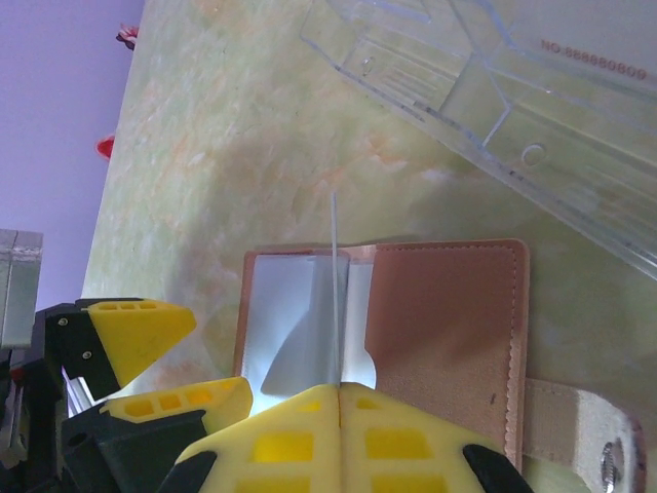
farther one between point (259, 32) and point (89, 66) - point (89, 66)
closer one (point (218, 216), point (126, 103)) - point (218, 216)
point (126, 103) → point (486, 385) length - 57.0 cm
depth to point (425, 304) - 14.7 cm
